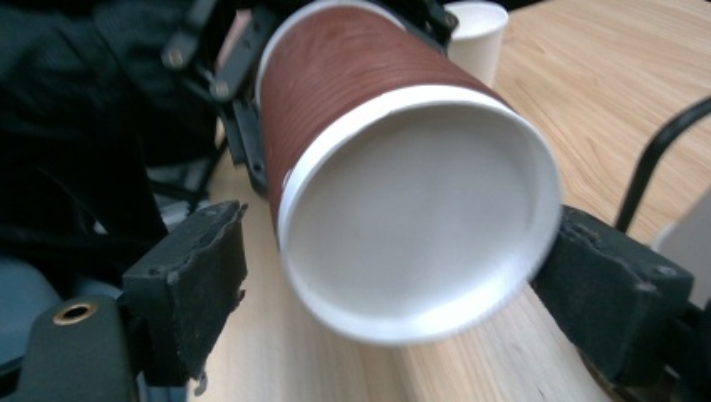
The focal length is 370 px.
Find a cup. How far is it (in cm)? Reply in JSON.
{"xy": [413, 173], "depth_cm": 7.1}
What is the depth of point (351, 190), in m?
0.070
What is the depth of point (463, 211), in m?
0.077
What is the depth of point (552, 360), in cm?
20.3
